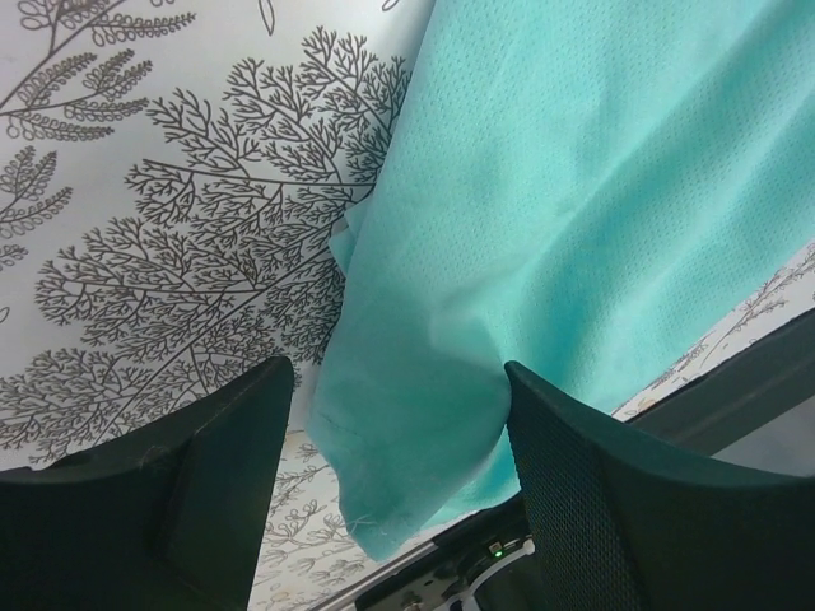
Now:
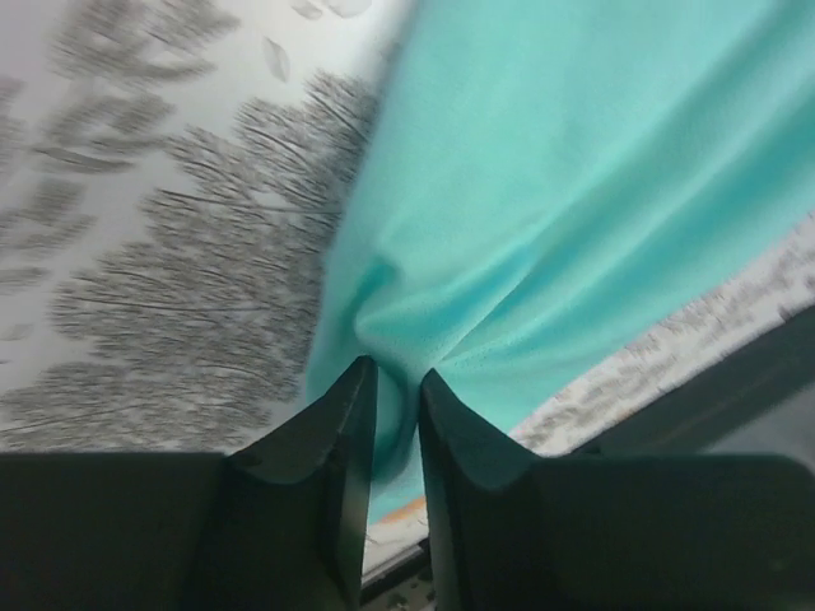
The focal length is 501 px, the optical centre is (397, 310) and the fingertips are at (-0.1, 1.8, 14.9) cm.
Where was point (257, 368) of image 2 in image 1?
[256, 355]
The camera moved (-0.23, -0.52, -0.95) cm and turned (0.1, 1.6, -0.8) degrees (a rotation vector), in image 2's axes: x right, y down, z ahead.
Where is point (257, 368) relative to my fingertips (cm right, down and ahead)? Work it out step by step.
In image 1: (256, 355)
Lens distortion: small
Without the rotation = (256, 355) rotated by (-0.1, -1.6, 0.8) degrees = (240, 354)
Disparity in x = 240 - 257 = -17 px
Pixels from centre = 240 - 397 = -157 px
Depth = (focal length * move right - pixels from centre * move ahead) / disparity = (501 * (-0.23) - (-157) * (-0.95)) / (-17) = (-115.23 - 149.15) / (-17) = -264.38 / (-17) = 15.6 cm
Right of the camera = (x - centre x) * depth / focal length = (257 - 397) * 15.6 / 501 = -4.4 cm
Down from the camera = (y - centre y) * depth / focal length = (368 - 310) * 15.6 / 501 = 1.8 cm
From the fingertips = (right, down, depth) - fingertips = (-4.4, 1.8, 15.6) - (-0.1, 1.8, 14.9) = (-4.3, 0.0, 0.7) cm
Between the fingers? maybe
